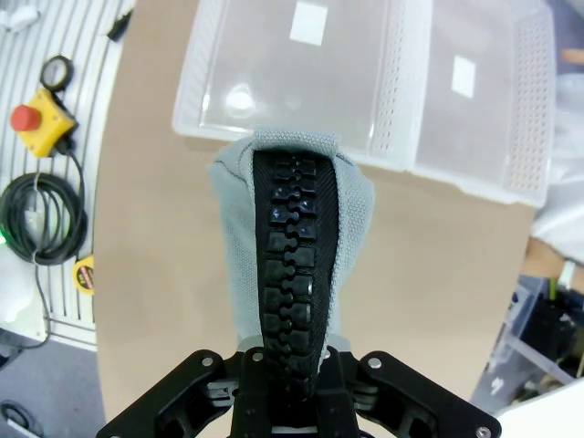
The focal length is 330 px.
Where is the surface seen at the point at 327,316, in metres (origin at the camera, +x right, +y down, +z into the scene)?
(0.010, 0.026, 0.092)

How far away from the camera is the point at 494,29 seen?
35.0 cm

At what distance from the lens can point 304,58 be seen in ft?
1.075

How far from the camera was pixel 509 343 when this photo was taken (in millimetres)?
1499

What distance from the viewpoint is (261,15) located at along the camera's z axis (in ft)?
1.018

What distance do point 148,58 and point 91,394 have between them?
164.4 centimetres

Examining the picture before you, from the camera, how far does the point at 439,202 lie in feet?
1.268

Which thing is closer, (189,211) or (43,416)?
(189,211)

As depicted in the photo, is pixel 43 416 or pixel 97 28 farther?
pixel 43 416

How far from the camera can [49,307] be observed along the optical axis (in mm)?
460

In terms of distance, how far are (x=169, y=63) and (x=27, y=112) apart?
0.218 metres

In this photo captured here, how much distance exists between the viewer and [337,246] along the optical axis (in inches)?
3.76

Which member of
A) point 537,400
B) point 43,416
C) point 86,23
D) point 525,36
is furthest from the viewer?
point 43,416

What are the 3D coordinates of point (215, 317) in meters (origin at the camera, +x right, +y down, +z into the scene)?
(-0.089, 0.107, 0.371)

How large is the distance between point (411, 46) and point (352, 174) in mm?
264

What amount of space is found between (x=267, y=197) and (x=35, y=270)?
0.537 m

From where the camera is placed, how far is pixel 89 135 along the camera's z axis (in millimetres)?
428

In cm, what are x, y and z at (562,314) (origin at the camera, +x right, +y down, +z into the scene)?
(143.9, 47.3, 129.7)

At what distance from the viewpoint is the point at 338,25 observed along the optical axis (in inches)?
12.77

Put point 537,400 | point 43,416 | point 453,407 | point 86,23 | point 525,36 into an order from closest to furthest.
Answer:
point 453,407
point 525,36
point 86,23
point 537,400
point 43,416

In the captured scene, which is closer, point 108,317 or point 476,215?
point 108,317

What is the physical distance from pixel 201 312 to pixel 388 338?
244mm

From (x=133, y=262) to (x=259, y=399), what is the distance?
0.312 metres
